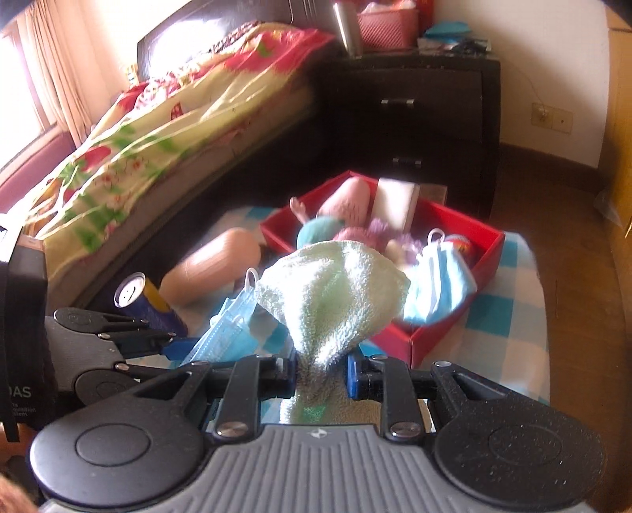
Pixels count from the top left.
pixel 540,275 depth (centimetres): 60.9
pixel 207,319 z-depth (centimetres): 40.5
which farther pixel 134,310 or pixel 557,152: pixel 557,152
